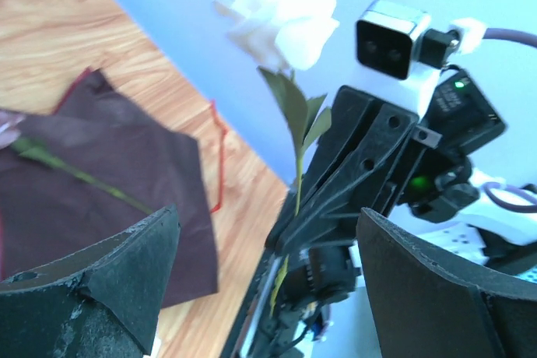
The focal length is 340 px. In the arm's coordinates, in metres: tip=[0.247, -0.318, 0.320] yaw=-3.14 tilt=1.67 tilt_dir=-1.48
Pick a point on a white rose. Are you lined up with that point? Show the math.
White rose: at (282, 13)
Spot straight below the gripper: below the picture
Gap right in the picture ~ -0.043 m
Gap up in the picture ~ 0.044 m
Picture right, in the arm's axes = (cos(yaw), sin(yaw)) = (cos(-3.14), sin(-3.14)) = (-1.000, -0.002)
Picture up, in the arm's axes = (-sin(yaw), cos(yaw)) = (0.002, -1.000)
Move = gap right * picture right + gap up * picture up = -0.043 * (-1.000, -0.002) + 0.044 * (0.002, -1.000) = (0.043, -0.044) m
Goal = tip + move = (0.247, -0.318) + (0.043, -0.044) = (0.290, -0.362) m
Length of the move = sqrt(0.043**2 + (-0.044)**2) = 0.062 m
Lined up (within 0.02 m)? 0.062 >= 0.02, so no
